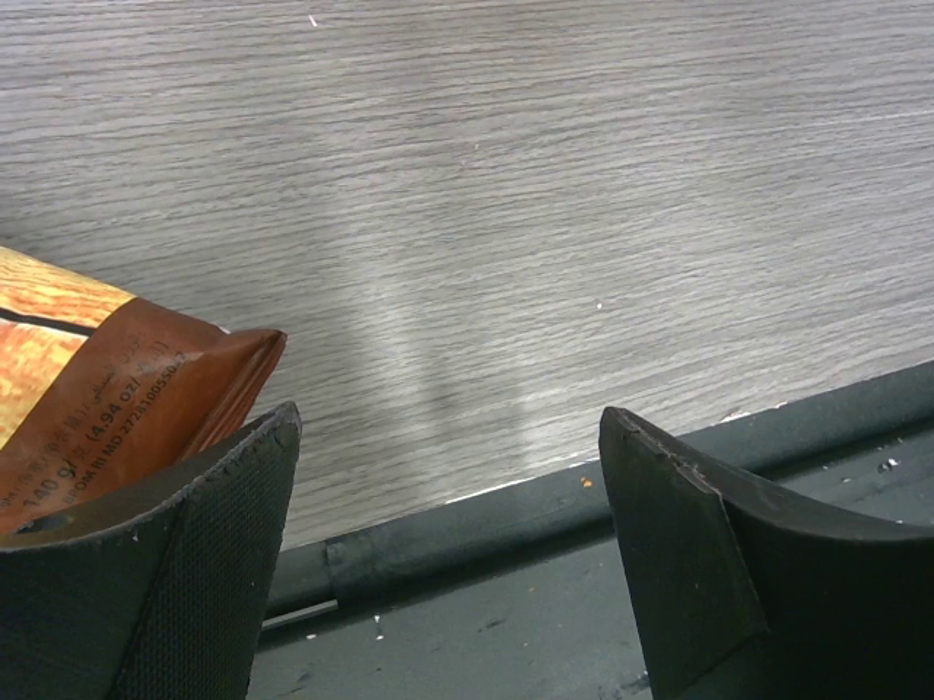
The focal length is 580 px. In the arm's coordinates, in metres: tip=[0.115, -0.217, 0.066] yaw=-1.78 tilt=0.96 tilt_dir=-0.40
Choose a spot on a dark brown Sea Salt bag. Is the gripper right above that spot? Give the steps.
Dark brown Sea Salt bag: pixel (121, 385)
Going straight down, the gripper lands at: (416, 414)
Gap right in the picture: about -0.076 m
Gap up in the picture: about 0.010 m
Picture right, in the arm's axes = (cos(yaw), sin(yaw)) = (cos(-1.78), sin(-1.78)) = (-0.208, -0.978)
Picture up, in the arm's axes = (-sin(yaw), cos(yaw)) = (0.978, -0.208)
Move = gap right * picture right + gap up * picture up = -0.076 * (-0.208, -0.978) + 0.010 * (0.978, -0.208) = (0.026, 0.072) m
Target = tip + move = (0.115, -0.217) + (0.026, 0.072) = (0.141, -0.145) m
Distance to move = sqrt(0.026^2 + 0.072^2) = 0.077 m
Lined up (within 0.02 m)? 0.077 >= 0.02, so no
